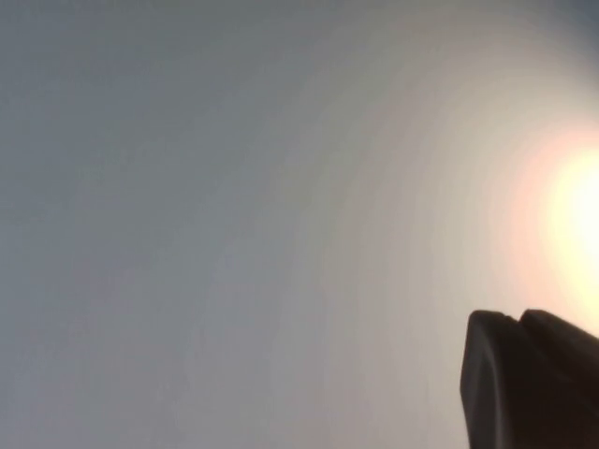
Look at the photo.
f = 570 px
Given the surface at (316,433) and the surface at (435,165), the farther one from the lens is the surface at (435,165).
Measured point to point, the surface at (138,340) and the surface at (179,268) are 114mm apart.
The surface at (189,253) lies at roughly 828mm from the camera.
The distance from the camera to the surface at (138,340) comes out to 777mm.
